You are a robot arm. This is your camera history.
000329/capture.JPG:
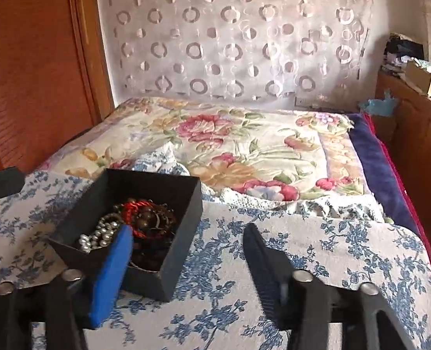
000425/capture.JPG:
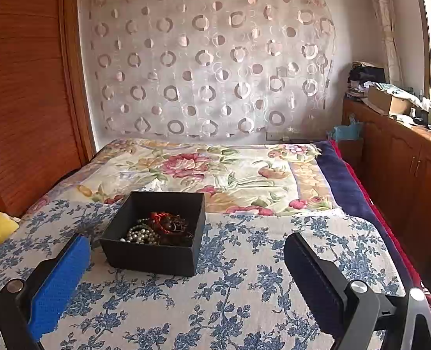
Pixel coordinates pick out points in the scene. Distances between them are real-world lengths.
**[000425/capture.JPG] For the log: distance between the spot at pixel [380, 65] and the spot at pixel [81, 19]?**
About 293.2 centimeters

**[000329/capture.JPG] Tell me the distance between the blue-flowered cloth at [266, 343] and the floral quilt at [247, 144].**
About 89.1 centimeters

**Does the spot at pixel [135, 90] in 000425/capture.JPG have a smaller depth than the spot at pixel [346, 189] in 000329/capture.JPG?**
No

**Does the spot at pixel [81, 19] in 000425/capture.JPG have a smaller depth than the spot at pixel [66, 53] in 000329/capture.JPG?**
No

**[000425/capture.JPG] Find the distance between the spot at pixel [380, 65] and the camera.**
About 169.1 centimeters

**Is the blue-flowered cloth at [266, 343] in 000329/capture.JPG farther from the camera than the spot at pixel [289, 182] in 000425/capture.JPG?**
No

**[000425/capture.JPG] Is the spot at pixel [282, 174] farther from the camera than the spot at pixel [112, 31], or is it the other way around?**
The spot at pixel [112, 31]

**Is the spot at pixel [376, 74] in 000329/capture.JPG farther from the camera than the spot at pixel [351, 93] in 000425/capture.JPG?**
No

